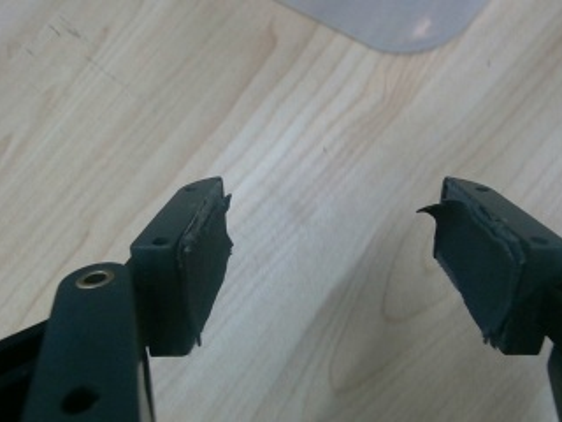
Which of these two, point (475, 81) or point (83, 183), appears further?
point (83, 183)

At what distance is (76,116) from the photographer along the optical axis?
0.214 meters

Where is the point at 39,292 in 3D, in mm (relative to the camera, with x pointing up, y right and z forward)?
(-38, -111, 183)

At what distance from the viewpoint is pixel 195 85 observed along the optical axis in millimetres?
192

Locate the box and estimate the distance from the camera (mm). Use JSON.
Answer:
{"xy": [390, 18], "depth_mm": 166}

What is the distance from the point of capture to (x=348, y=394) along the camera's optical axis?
0.410ft

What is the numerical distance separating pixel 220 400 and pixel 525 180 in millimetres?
134

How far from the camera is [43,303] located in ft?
0.591

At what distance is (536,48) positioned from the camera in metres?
0.140

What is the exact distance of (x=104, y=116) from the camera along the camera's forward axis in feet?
0.678

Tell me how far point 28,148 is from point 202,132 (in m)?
0.109

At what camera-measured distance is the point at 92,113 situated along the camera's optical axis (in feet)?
0.690

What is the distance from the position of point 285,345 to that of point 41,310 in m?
0.118

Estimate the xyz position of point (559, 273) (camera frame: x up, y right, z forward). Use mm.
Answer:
(-12, 54, 70)

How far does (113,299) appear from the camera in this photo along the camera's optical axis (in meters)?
0.068

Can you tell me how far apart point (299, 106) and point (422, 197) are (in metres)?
0.067

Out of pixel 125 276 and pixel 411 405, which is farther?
pixel 411 405

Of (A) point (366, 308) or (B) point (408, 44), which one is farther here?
(B) point (408, 44)
